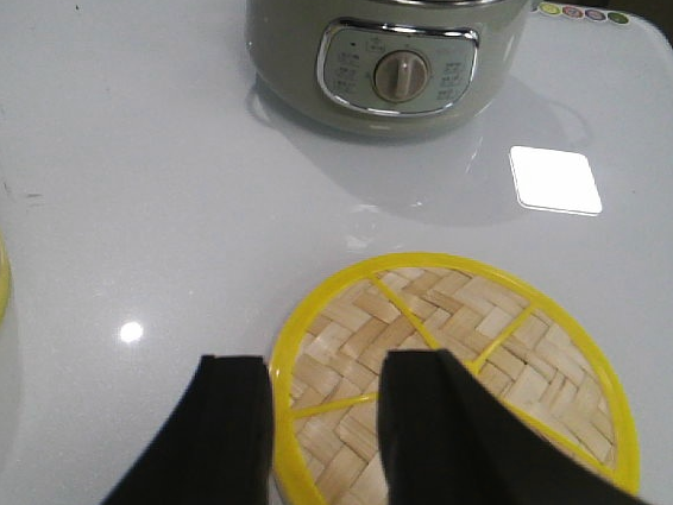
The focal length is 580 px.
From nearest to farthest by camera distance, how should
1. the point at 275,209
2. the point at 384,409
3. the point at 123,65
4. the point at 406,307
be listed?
the point at 384,409, the point at 406,307, the point at 275,209, the point at 123,65

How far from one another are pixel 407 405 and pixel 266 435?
24mm

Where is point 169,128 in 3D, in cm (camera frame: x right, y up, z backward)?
(-14.2, 10.5, -49.3)

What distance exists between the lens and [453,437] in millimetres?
90

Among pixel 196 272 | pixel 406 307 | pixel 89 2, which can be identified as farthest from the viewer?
pixel 89 2

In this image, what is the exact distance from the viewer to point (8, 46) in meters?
0.533

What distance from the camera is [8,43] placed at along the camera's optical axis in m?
0.536

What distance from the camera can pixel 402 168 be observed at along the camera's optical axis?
0.500m

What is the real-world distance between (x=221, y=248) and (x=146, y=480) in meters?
0.351

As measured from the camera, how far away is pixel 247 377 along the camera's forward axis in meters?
0.102

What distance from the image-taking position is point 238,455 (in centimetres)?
8.2

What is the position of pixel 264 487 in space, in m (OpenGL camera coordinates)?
(-0.011, -0.036, -0.090)

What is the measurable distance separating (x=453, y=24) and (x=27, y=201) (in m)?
0.334

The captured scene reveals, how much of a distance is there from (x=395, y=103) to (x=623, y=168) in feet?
0.763

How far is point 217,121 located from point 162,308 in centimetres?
19.5

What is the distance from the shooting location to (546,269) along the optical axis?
1.482 ft

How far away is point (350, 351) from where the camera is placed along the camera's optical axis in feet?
1.162

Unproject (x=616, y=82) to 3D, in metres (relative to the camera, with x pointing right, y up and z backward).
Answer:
(0.293, 0.178, -0.625)

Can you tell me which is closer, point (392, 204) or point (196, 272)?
point (196, 272)

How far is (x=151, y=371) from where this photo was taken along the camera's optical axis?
35.6 centimetres

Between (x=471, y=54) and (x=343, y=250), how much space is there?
0.174 meters

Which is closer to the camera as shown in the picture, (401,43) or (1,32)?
(401,43)

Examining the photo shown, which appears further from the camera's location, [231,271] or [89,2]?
[89,2]
